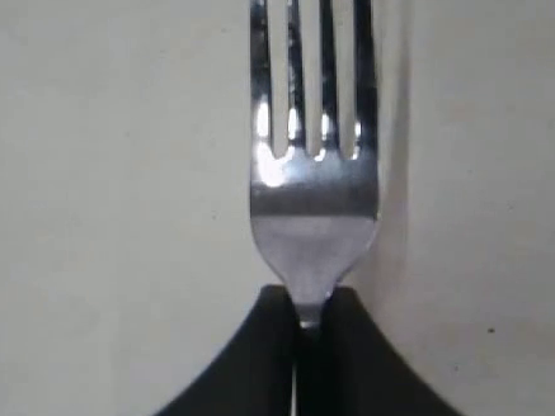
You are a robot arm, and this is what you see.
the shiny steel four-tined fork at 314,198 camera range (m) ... 0.121
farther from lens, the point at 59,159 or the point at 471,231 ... point at 59,159
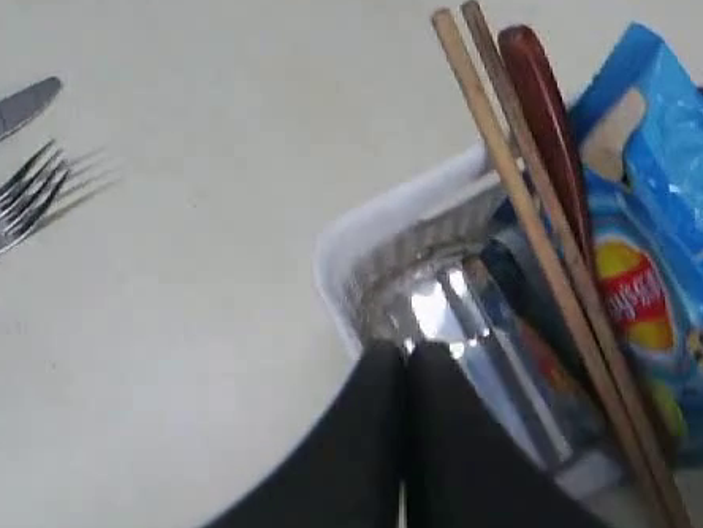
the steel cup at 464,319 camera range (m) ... 0.266
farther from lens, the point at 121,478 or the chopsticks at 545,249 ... point at 121,478
